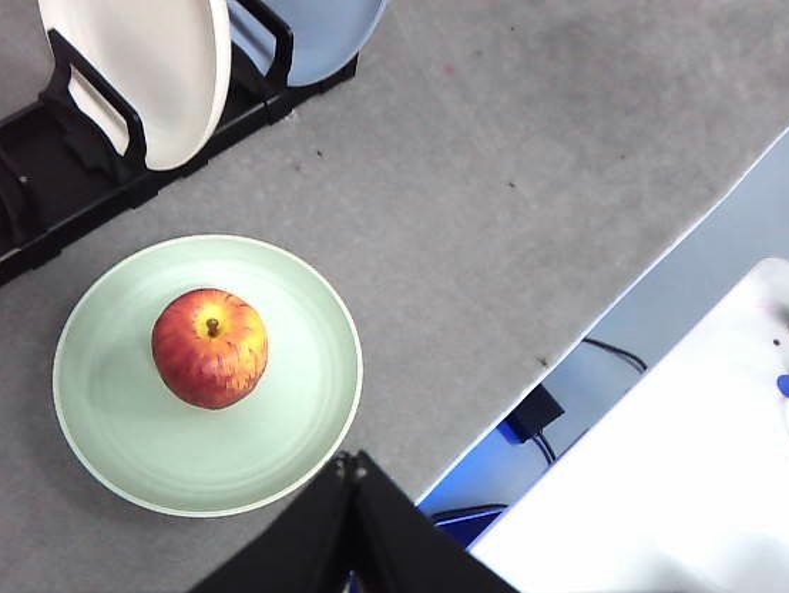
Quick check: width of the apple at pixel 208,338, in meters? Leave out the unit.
0.071
